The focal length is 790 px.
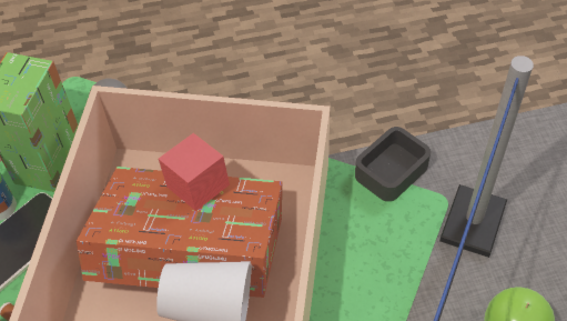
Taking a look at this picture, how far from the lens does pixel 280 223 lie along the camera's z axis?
1021 mm

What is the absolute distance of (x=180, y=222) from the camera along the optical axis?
931 mm

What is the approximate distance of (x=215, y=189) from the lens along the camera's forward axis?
956mm

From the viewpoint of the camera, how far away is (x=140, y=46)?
2.356 metres

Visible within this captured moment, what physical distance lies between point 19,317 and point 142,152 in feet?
1.085

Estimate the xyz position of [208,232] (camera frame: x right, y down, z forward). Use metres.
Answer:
(-0.086, 0.083, 0.917)

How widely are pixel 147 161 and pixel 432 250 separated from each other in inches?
15.87

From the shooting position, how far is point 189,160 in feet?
3.054

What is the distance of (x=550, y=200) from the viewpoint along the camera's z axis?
1047 millimetres

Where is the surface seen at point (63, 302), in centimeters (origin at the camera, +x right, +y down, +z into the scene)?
(-26.1, 16.9, 96.0)

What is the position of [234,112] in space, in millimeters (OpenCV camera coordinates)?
(-61, -60, 1018)

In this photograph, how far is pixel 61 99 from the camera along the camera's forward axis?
1.037 m

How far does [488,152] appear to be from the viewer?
898 mm

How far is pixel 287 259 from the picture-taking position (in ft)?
3.282
